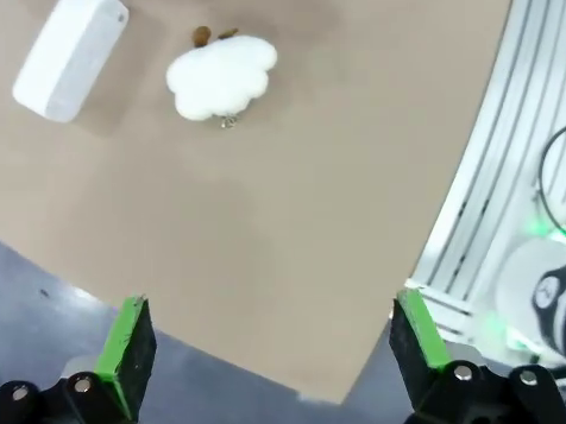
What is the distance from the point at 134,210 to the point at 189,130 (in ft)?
0.325

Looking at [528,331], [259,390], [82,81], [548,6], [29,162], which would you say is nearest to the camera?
[82,81]

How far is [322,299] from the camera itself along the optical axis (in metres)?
0.418

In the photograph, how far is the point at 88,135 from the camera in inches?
16.36

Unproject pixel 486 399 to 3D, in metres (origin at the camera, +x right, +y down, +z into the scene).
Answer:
(0.050, 0.046, 0.090)

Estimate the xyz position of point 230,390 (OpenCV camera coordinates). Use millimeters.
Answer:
(-170, 583, 1320)

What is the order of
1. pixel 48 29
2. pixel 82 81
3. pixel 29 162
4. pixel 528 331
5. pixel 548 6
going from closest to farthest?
pixel 48 29 → pixel 82 81 → pixel 29 162 → pixel 528 331 → pixel 548 6

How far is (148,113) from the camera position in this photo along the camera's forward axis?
1.345ft

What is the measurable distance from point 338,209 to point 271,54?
0.519 feet

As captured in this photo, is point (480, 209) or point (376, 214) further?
point (480, 209)

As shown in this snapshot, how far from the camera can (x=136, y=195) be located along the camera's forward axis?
0.418 meters

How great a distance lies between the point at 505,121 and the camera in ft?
1.742

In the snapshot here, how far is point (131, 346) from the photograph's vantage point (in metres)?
0.113

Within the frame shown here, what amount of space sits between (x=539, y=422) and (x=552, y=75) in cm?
60.9

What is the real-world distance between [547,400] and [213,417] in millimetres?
1441

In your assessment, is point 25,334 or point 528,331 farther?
point 25,334

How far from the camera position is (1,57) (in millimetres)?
414

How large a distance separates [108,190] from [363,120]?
0.265 meters

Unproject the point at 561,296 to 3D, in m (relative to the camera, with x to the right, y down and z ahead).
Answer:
(0.305, 0.096, 0.398)

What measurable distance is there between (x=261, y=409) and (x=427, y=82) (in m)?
1.229

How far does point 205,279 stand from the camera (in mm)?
422

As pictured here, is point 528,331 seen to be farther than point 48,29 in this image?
Yes

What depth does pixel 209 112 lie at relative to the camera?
0.378m
